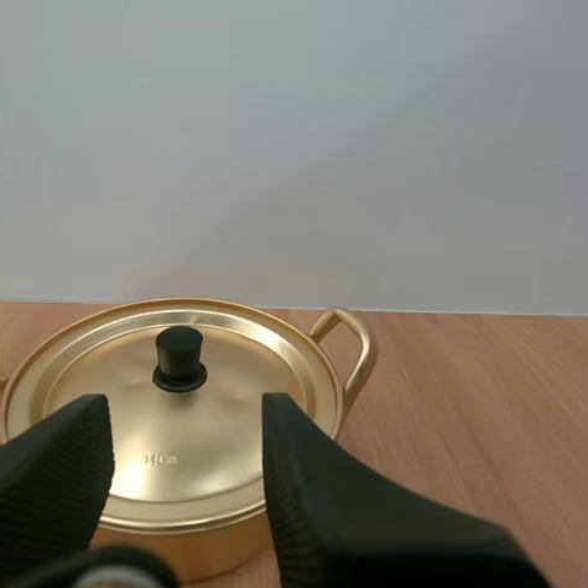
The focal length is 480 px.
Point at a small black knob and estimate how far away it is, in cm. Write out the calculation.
Location: (179, 358)
Opposite edges: (178, 391), (183, 326)
Span in pixels = sqrt((183 - 178)^2 + (391 - 326)^2) = 65 px
True span: about 3.2 cm
Depth = focal length * true span / span in pixels = 480 * 3.2 / 65 = 23.6 cm
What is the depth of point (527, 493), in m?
0.28
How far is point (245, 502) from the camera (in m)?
0.18
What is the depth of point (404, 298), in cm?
45.0
